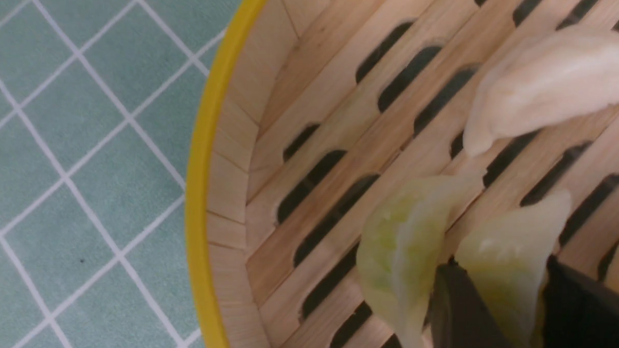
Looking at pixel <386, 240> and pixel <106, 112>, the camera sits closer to pixel <386, 240>.
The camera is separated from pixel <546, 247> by 11.9 centimeters.
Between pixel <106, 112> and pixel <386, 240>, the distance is 15.0 centimeters.
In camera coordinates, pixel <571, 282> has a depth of 10.6 centimeters.
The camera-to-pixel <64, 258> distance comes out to 20.2 centimeters.
